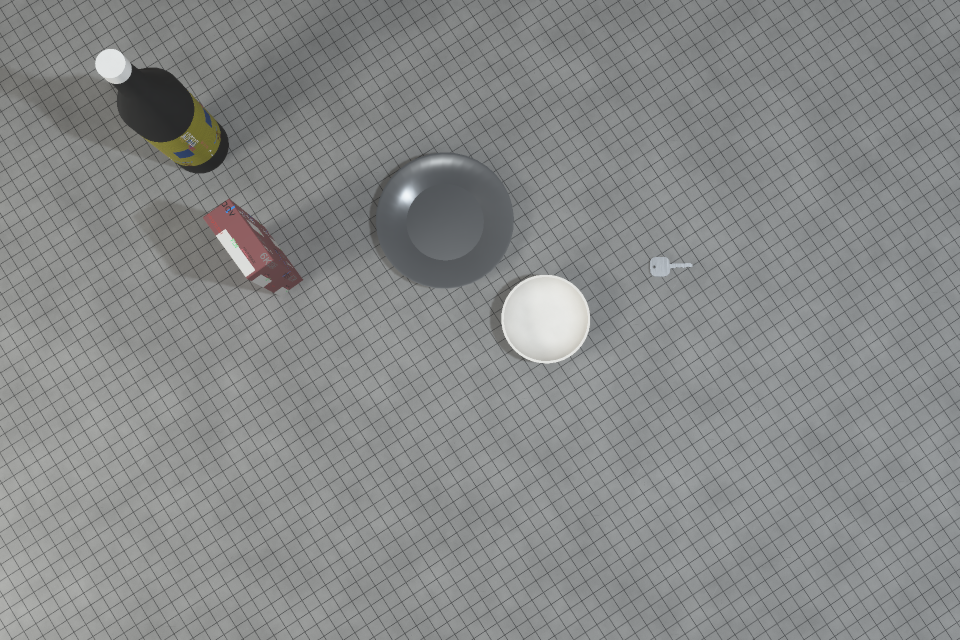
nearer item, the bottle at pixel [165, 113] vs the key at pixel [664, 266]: the bottle
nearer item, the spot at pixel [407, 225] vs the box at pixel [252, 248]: the box at pixel [252, 248]
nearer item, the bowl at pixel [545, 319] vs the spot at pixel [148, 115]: the spot at pixel [148, 115]
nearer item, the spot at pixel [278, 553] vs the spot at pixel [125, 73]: the spot at pixel [125, 73]
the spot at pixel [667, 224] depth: 121.9 centimeters
